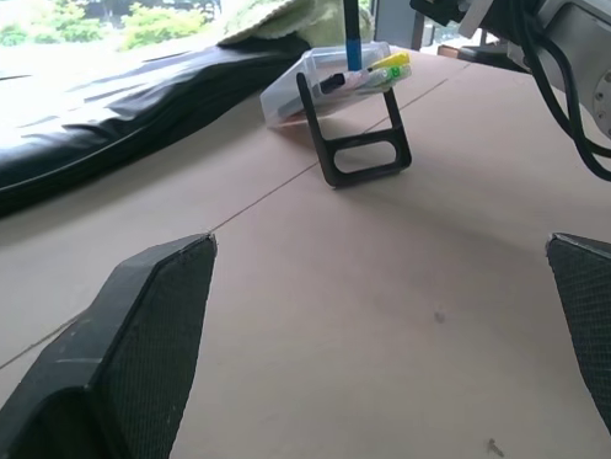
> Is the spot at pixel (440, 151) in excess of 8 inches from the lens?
yes
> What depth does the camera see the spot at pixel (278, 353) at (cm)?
around 23.8 centimetres
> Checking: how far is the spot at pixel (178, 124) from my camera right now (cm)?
around 41.2 centimetres
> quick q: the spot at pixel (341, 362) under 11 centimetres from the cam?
no
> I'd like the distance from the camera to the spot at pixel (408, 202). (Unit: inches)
around 14.2 inches
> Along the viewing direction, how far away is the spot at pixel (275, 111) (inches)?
around 17.2 inches
